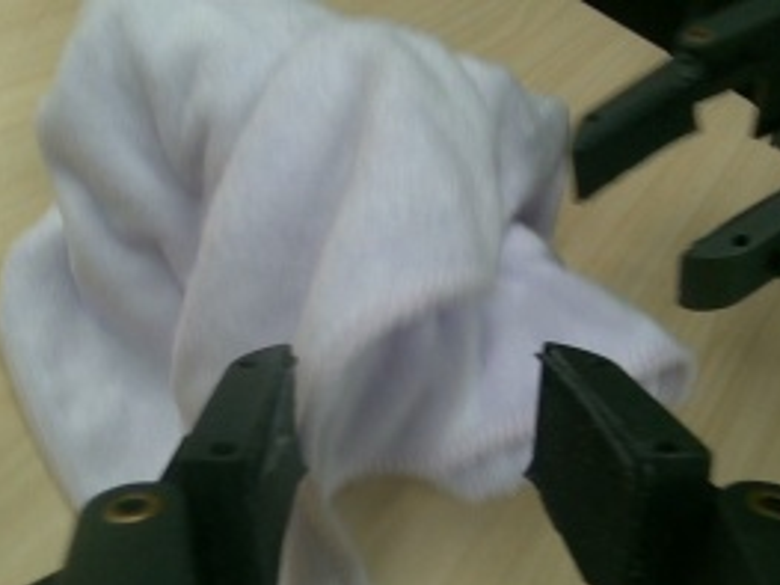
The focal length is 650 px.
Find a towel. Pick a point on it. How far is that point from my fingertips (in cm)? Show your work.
Where the fingertips would meet: pixel (411, 399), depth ≈ 11.4 cm
Towel: pixel (306, 164), depth ≈ 15.0 cm
Ahead = object depth - fingertip depth = 15.0 - 11.4 = 3.6 cm
Right of the fingertips ≈ -2.1 cm
Down from the fingertips ≈ -5.2 cm
Distance = √(ahead² + right² + down²) = √(3.6² + (-2.1)² + (-5.2)²) = 6.7 cm
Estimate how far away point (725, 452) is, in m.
0.252
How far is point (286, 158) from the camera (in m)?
0.148
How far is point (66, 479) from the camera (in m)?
0.189
